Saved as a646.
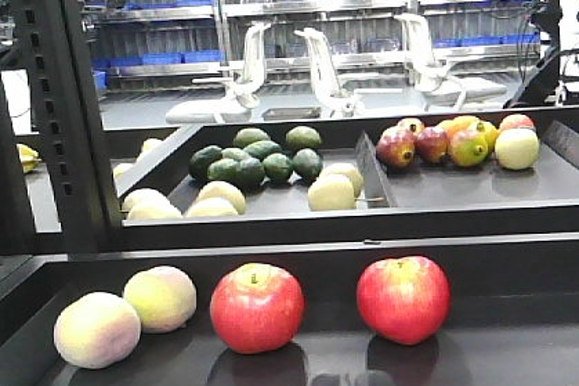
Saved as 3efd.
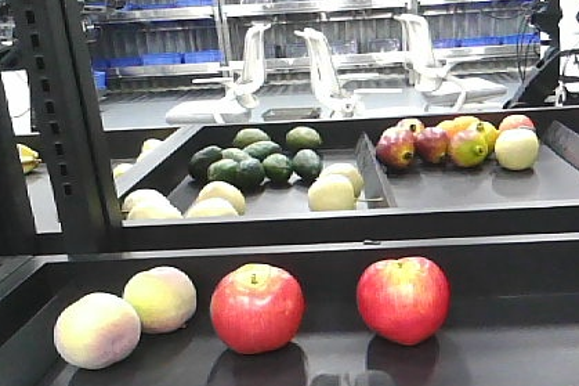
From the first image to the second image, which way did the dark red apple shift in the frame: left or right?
Left.
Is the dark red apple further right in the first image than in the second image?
Yes.
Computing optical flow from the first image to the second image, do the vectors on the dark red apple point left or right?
Left.
